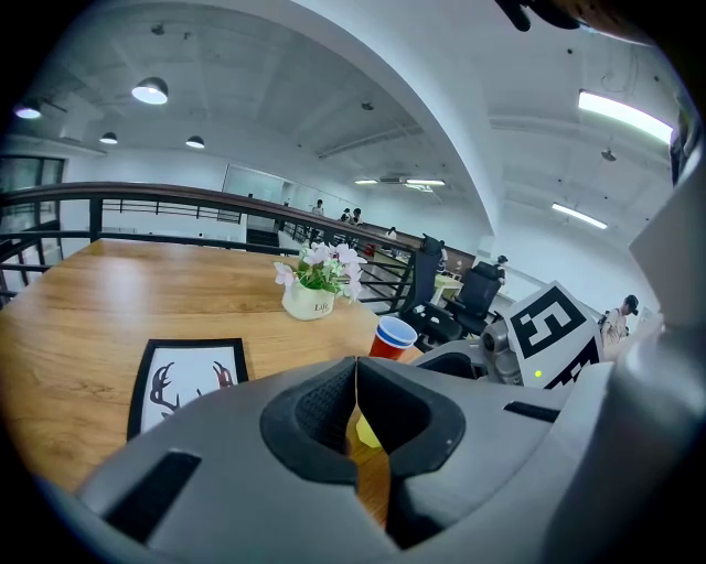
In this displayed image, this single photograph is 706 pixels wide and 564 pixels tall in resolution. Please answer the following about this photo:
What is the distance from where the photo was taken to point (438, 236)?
4.566 m

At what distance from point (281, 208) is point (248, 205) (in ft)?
0.551

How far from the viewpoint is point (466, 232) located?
161.83 inches

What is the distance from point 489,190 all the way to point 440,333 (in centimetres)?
291.3

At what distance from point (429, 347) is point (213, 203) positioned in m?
1.977

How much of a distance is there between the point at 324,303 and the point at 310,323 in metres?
0.057

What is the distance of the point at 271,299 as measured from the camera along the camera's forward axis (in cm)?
40.5

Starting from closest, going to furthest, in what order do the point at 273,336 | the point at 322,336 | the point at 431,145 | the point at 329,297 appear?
the point at 273,336 < the point at 322,336 < the point at 329,297 < the point at 431,145

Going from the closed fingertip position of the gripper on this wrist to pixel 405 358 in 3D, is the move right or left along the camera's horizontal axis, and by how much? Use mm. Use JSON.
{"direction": "right", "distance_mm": 112}

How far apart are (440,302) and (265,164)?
18.937 ft

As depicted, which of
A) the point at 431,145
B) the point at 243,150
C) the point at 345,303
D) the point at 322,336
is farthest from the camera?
the point at 243,150

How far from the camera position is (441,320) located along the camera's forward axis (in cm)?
146.8

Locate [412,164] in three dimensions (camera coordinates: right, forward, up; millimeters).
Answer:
(1663, 4025, 3218)

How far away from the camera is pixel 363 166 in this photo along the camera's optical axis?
5.119 meters

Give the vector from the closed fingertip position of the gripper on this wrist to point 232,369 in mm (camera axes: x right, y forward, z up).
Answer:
(-177, 77, -75)

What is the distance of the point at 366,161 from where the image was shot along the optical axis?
4.680 metres

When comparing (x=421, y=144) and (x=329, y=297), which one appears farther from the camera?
(x=421, y=144)

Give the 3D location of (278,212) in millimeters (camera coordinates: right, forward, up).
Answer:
(-378, 776, 340)

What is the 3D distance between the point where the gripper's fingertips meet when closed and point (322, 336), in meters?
0.253

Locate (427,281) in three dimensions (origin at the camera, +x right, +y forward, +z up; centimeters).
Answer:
(70.4, 149.9, -2.8)

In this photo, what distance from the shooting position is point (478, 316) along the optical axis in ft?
5.802

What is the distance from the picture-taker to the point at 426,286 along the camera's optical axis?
4.903ft

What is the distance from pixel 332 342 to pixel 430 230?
5.225 metres

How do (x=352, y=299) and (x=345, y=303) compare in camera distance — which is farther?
(x=345, y=303)

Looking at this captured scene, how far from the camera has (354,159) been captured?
4.756 m

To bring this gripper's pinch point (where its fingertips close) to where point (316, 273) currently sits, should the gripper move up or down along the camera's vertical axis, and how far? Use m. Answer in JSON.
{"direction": "up", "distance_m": 0.064}

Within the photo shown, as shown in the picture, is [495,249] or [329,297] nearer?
[329,297]
